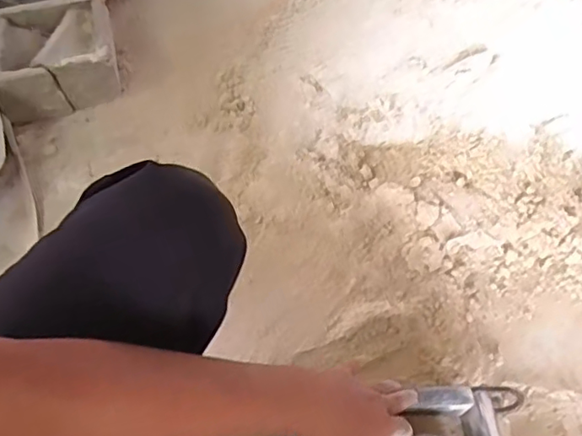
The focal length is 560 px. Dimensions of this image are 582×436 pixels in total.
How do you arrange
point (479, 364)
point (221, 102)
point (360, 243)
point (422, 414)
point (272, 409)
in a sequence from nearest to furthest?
point (272, 409) < point (422, 414) < point (479, 364) < point (360, 243) < point (221, 102)

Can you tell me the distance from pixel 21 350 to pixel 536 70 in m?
0.803

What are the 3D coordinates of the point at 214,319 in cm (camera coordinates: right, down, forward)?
(-5.8, 7.7, 43.4)

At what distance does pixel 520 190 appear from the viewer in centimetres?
85.9

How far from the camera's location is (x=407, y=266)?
2.708 ft

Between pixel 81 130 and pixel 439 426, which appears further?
pixel 81 130

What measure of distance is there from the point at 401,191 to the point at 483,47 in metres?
0.258

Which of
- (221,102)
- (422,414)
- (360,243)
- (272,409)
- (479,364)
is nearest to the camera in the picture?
(272,409)

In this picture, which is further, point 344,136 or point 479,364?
point 344,136

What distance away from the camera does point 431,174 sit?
2.877ft

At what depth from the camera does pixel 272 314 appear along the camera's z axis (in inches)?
31.39

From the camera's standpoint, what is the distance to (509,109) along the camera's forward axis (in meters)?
0.870

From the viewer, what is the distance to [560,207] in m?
0.859

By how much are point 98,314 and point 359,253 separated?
1.613 feet

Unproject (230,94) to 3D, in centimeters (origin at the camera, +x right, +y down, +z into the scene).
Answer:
(-10.7, -21.8, 97.5)

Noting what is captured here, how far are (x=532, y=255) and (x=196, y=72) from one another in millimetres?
665

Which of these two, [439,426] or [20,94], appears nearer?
[439,426]

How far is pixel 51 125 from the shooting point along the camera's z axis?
92.2 cm

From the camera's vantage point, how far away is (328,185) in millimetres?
881

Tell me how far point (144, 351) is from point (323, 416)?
0.162 meters

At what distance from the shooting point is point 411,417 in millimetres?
655

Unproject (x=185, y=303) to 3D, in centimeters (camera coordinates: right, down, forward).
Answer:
(-7.7, 6.2, 41.4)

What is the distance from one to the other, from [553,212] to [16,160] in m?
0.843
